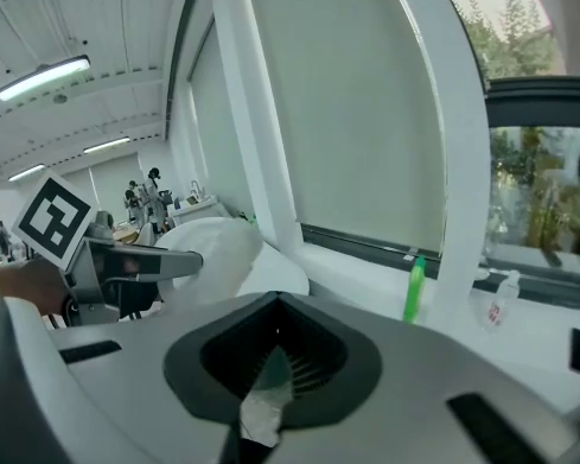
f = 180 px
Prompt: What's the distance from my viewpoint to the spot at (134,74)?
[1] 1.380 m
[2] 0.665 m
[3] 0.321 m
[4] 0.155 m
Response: 1

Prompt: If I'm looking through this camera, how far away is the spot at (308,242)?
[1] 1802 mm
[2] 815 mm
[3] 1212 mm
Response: 3

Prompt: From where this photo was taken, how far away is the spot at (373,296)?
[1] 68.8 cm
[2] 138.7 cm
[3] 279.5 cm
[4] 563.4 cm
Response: 1

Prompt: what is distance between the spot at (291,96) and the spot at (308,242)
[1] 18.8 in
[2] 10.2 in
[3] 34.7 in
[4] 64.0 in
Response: 3

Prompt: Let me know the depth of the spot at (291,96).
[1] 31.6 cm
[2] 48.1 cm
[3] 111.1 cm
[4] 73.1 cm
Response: 4

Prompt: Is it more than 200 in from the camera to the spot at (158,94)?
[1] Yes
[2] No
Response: 2

